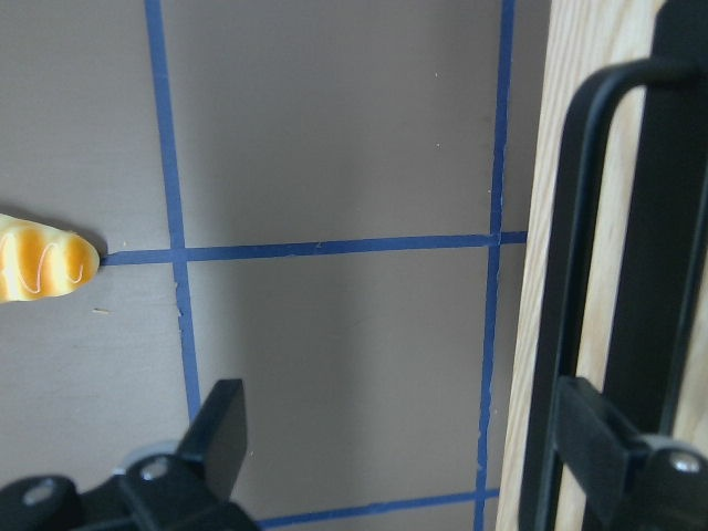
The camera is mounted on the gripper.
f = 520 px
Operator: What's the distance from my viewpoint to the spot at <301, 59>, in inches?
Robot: 13.8 inches
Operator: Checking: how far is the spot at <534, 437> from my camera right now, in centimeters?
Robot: 15.7 centimeters
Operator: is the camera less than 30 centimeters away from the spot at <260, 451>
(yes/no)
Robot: no
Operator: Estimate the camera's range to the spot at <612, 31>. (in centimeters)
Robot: 19.3 centimeters
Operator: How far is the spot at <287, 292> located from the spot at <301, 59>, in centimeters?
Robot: 16.6 centimeters
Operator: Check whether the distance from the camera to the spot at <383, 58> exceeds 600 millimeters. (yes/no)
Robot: no
